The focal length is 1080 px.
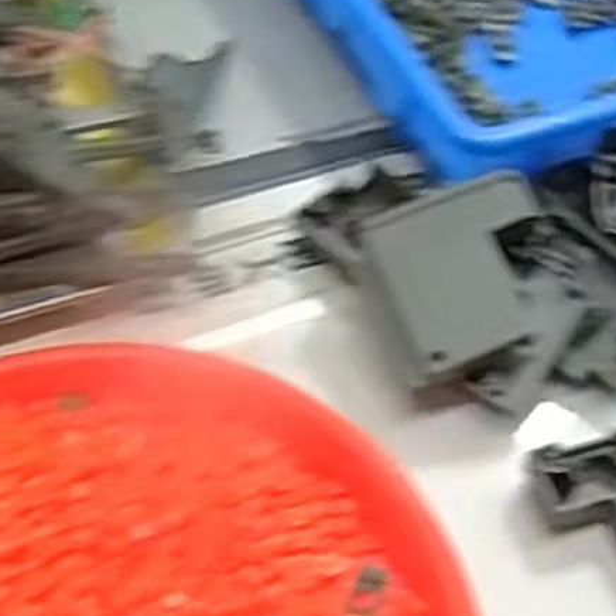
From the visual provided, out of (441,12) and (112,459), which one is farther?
(441,12)

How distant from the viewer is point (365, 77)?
57.7cm

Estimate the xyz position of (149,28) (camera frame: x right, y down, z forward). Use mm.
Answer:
(-92, -162, 622)

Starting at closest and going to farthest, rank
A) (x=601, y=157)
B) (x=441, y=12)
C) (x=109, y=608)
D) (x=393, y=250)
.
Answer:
1. (x=109, y=608)
2. (x=393, y=250)
3. (x=601, y=157)
4. (x=441, y=12)

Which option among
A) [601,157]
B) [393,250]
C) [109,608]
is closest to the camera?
[109,608]

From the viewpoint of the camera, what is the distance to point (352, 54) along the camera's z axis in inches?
22.86

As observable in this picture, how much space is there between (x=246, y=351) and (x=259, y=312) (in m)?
0.02

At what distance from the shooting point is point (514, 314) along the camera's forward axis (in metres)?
0.45

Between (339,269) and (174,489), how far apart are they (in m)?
0.14

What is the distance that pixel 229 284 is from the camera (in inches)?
19.52

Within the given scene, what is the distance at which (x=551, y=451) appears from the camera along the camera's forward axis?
17.18 inches

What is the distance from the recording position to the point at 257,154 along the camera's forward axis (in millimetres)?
562

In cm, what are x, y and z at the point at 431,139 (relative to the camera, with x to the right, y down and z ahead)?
(6.1, -8.3, 52.2)

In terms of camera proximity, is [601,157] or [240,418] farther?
[601,157]

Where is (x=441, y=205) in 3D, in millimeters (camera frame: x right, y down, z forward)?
(57, -43, 453)

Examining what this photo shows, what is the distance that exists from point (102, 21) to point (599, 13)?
11.72 inches

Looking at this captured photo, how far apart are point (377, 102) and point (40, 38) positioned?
17.5 centimetres

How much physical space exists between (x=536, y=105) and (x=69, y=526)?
0.34m

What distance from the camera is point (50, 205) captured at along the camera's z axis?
1.497 ft

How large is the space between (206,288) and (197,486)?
0.12 m

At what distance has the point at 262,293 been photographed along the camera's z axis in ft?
1.62

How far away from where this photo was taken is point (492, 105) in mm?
563

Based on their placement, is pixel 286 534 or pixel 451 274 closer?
pixel 286 534
